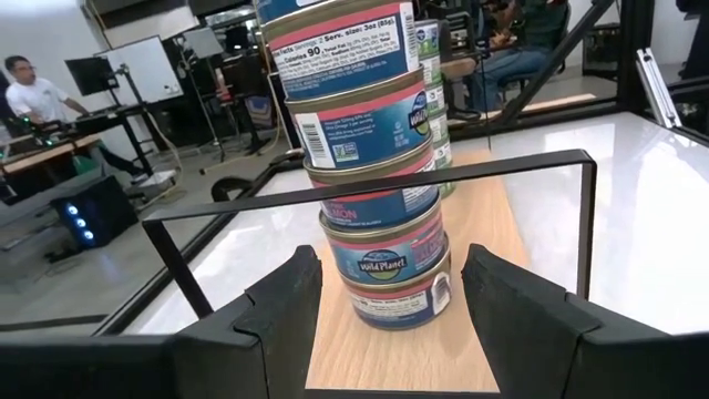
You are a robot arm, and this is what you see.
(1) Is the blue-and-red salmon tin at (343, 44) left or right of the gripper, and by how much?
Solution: left 1.7 cm
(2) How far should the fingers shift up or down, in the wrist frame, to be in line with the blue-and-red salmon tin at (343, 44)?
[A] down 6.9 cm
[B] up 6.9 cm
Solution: B
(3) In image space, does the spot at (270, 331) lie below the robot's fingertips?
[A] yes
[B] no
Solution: A
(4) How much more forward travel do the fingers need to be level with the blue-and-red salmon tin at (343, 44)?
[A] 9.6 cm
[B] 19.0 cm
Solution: A
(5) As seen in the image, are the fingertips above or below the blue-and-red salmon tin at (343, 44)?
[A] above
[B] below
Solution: B
